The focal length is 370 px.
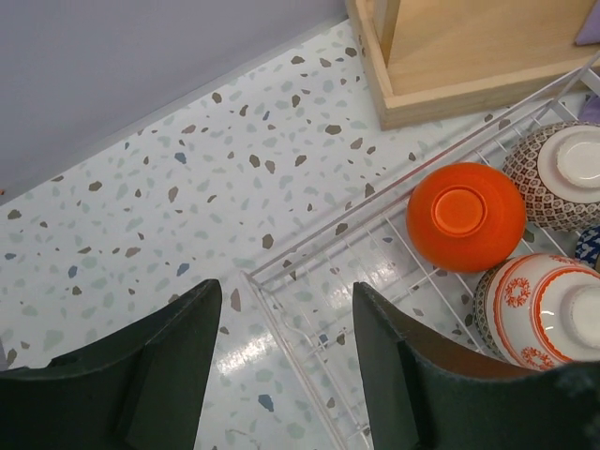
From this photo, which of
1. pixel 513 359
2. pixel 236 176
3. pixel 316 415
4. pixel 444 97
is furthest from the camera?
pixel 236 176

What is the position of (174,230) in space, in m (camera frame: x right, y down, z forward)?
(-0.167, 0.003, 0.465)

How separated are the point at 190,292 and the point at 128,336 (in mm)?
40

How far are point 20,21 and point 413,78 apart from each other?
45.5 centimetres

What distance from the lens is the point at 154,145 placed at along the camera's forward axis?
50.5 cm

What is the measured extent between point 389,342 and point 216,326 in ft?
0.256

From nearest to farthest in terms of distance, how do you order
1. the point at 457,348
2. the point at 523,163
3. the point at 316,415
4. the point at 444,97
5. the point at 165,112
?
the point at 457,348 → the point at 523,163 → the point at 316,415 → the point at 444,97 → the point at 165,112

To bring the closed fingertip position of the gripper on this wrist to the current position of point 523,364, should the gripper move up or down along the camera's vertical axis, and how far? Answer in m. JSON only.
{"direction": "down", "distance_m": 0.094}

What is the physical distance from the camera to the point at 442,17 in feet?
1.711

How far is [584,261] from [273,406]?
1.153ft

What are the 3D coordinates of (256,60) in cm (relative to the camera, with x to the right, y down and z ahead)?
(-7.3, -24.6, 53.5)

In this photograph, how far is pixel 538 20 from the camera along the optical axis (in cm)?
50.6

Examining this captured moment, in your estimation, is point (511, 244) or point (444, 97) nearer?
point (511, 244)

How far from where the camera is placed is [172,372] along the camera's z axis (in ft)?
0.306

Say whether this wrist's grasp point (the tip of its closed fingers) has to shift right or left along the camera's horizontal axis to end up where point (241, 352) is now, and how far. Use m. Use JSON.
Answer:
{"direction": "left", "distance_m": 0.065}

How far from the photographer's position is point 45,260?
468 mm

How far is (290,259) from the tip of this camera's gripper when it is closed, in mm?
294

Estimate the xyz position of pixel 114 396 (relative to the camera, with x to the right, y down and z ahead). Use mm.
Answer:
(-35, 30, 65)

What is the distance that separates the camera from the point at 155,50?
1.517ft

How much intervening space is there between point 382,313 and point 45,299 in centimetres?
49.5

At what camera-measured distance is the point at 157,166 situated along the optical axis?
495 mm

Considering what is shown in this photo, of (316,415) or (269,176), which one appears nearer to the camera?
(316,415)

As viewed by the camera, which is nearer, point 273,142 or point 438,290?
point 438,290

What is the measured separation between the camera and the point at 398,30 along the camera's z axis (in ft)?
1.708

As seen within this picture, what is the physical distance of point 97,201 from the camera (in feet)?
1.598

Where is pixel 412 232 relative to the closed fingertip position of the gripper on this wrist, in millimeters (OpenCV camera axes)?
(117, -19, 224)

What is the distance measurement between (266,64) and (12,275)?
44.3cm
